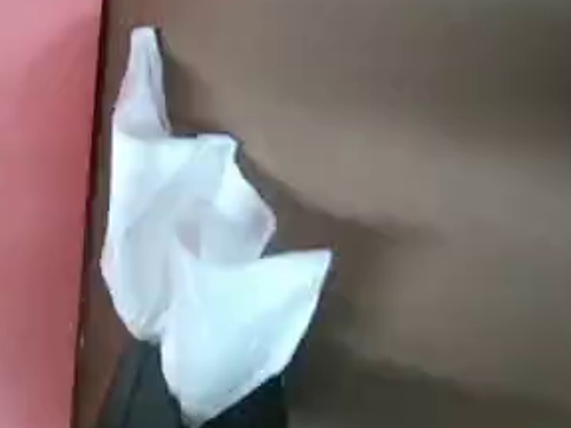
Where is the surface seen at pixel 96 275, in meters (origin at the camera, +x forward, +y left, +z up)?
(0.194, 0.048, -0.015)

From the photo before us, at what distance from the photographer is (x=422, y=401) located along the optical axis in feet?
0.52

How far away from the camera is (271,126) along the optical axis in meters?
0.16

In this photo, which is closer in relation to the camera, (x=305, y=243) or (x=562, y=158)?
(x=562, y=158)

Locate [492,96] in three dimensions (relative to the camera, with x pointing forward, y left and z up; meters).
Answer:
(0.134, -0.036, 0.021)

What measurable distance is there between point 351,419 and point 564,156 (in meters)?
0.07

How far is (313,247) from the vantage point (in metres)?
0.16

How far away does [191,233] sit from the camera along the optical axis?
0.16 metres

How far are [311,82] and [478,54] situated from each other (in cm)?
3.3

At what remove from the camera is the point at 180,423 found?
0.12 metres

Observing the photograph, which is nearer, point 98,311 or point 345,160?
point 345,160

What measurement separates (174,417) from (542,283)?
0.07 metres

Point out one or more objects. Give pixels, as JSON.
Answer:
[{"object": "tissue", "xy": [197, 257]}]

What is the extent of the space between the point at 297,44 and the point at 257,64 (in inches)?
0.41

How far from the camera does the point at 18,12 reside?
14.6 cm

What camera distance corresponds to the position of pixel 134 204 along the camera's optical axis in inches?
6.44

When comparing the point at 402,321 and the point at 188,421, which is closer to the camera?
the point at 188,421

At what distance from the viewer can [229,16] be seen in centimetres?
15.6
